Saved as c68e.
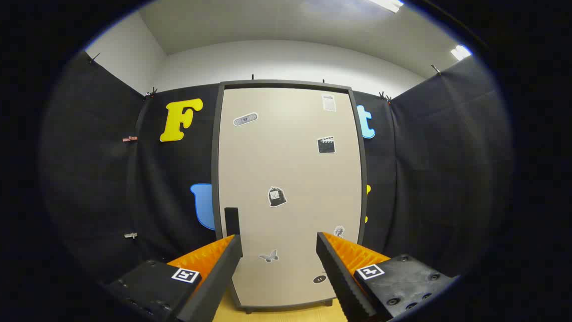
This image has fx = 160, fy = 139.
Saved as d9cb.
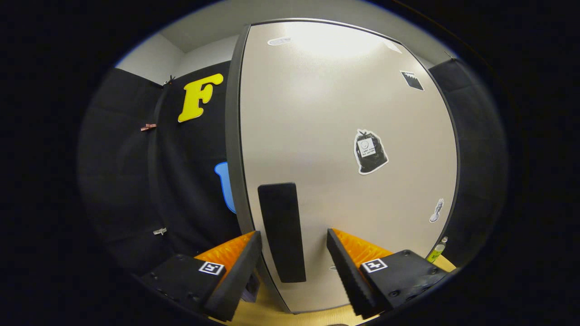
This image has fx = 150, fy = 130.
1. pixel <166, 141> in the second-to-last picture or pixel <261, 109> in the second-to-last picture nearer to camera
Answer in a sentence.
Comparing pixel <166, 141> in the second-to-last picture with pixel <261, 109> in the second-to-last picture, the nearer to the camera is pixel <261, 109> in the second-to-last picture.
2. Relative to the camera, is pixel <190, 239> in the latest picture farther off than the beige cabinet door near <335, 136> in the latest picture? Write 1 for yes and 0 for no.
1
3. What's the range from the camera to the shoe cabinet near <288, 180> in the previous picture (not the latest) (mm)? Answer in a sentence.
The depth of the shoe cabinet near <288, 180> in the previous picture (not the latest) is 341 mm.
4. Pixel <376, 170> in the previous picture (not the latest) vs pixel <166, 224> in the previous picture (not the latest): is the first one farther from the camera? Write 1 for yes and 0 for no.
1
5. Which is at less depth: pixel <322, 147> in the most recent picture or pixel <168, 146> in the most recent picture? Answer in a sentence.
Measured from the camera, the closer of pixel <322, 147> in the most recent picture and pixel <168, 146> in the most recent picture is pixel <322, 147> in the most recent picture.
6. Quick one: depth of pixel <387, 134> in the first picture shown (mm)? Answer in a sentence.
Pixel <387, 134> in the first picture shown lies at roughly 1030 mm from the camera.
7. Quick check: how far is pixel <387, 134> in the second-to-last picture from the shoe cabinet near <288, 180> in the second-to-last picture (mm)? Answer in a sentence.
The distance from pixel <387, 134> in the second-to-last picture to the shoe cabinet near <288, 180> in the second-to-last picture is 1050 mm.
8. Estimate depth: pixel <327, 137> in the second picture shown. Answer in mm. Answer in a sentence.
Seen from the camera, pixel <327, 137> in the second picture shown lies at a depth of 139 mm.
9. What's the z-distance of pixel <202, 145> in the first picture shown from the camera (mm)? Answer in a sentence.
The estimated depth of pixel <202, 145> in the first picture shown from the camera is 796 mm.
